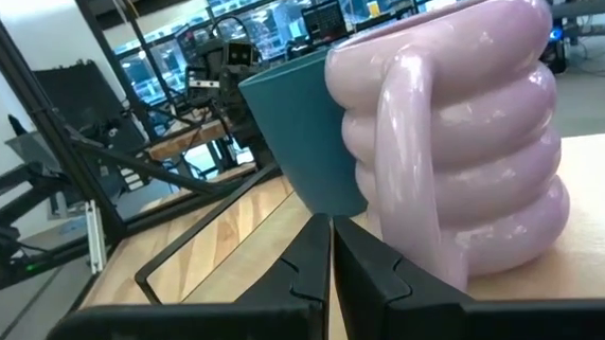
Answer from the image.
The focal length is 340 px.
Is the distance from the camera to point (414, 297) greater than the distance to point (407, 148)? no
what is distance of point (88, 175) to the camera
No need to be exact. 69 cm
Which is closer: point (515, 73), point (60, 247)? point (515, 73)
How far off is point (15, 206) from whoever took this picture? No need to be exact. 72 cm
